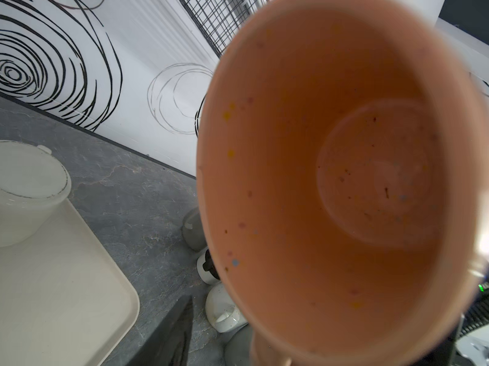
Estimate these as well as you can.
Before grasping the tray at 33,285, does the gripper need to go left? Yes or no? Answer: yes
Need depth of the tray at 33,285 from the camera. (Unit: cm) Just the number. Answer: 23.4
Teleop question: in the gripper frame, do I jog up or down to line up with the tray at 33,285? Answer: down
